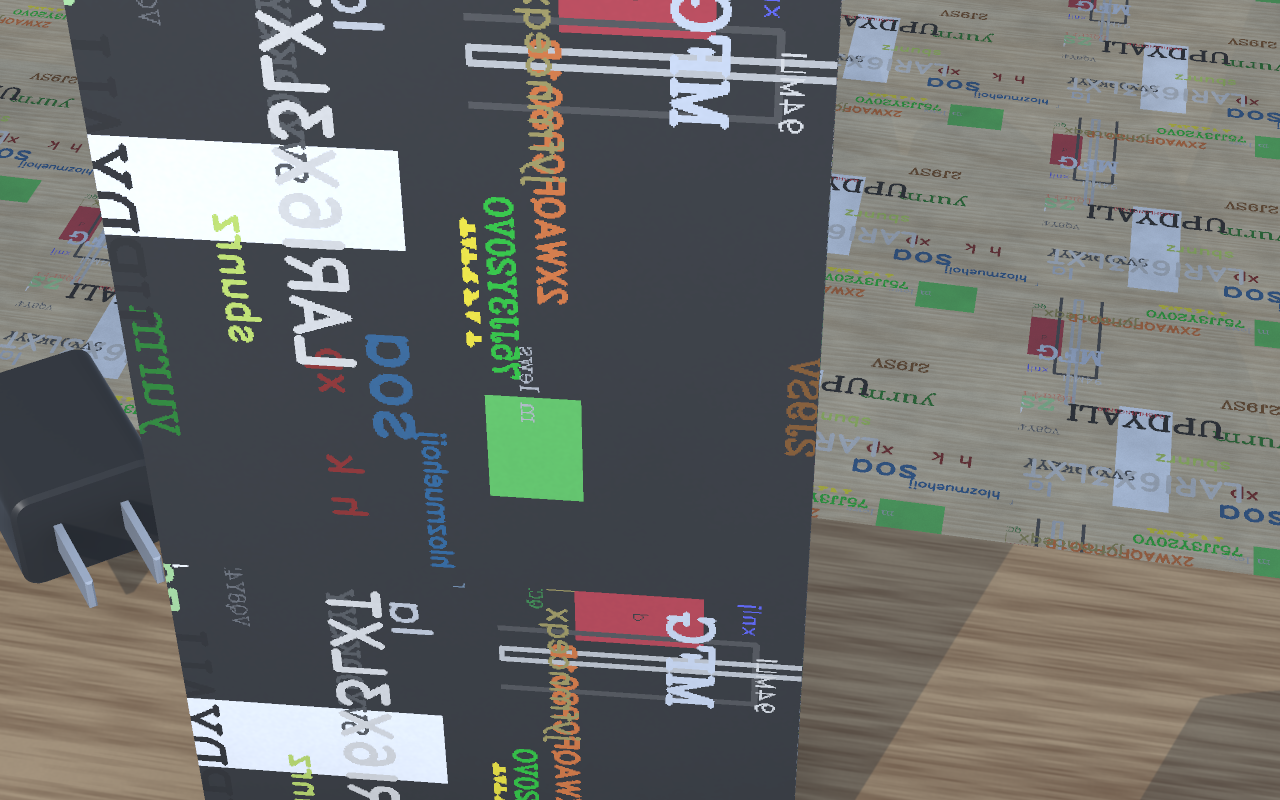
Prompt: How far into the scene is point (320, 343), counting from the camera (meters)? Use a full sentence.
Response: Along the camera's viewing axis, point (320, 343) is 0.324 metres out.

Prompt: i need the depth for the plug at pixel (71, 473)
Measure in meters. Use a full sentence.
Response: From the viewpoint of this photo, the plug at pixel (71, 473) is 0.440 metres away.

Prompt: What is the depth value of point (702, 431) (meters)? Use a full sentence.
Response: The depth of point (702, 431) is 0.327 metres.

Prompt: Depth estimate for point (833, 103), please. Measure in meters. Use a full sentence.
Response: Judging by eye, point (833, 103) is 0.292 metres from the camera.

Prompt: How far back from point (279, 547) is point (838, 90) along the optical axis (meters)? Use a full sentence.
Response: Point (838, 90) is farther from the camera than point (279, 547) by 1.695 metres.

